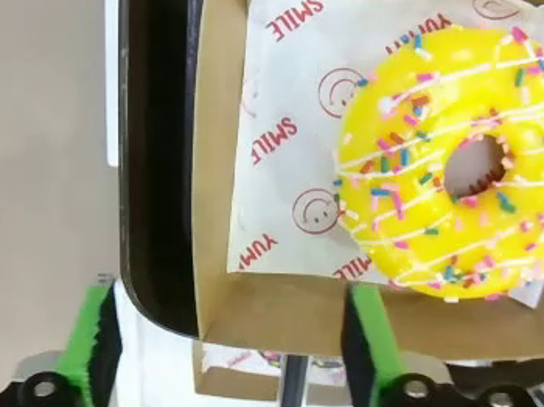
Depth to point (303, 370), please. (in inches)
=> Around 10.3 inches.
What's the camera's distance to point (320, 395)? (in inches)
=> Around 18.9 inches.
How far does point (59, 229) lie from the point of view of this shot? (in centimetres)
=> Around 45.7 centimetres.
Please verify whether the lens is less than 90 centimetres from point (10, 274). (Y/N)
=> Y.
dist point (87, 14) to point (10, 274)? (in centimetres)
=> Around 24.6 centimetres.
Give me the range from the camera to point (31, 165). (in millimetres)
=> Around 438 millimetres.
